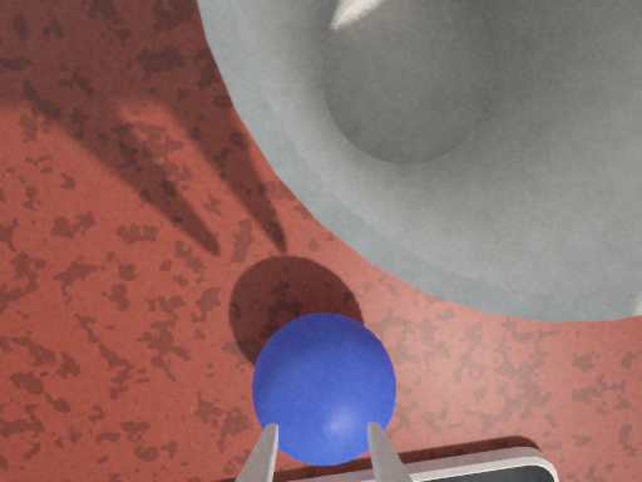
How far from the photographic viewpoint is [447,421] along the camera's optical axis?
0.15 m

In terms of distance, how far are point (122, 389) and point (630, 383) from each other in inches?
6.62

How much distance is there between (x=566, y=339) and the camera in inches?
5.64

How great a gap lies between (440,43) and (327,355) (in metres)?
0.09

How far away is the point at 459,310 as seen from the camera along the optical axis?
14.0 centimetres

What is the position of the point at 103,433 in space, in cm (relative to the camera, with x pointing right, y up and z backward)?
(-7.2, -6.4, -14.5)

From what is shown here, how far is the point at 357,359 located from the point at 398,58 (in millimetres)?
82

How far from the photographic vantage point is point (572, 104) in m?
0.09

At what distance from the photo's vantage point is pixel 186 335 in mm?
139

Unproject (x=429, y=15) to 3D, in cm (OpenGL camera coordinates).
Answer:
(2.9, 6.1, -11.9)

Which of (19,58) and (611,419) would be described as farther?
(611,419)

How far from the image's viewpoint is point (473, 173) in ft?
0.33

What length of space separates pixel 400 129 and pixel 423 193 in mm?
42

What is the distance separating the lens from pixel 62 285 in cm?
13.5

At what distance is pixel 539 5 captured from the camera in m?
0.10

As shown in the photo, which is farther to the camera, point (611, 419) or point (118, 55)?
point (611, 419)

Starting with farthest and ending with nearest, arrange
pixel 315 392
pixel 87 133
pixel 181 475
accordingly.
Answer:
pixel 181 475
pixel 87 133
pixel 315 392

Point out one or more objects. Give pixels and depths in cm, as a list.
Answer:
- cup [463,136]: 12.6 cm
- ball [324,388]: 10.3 cm
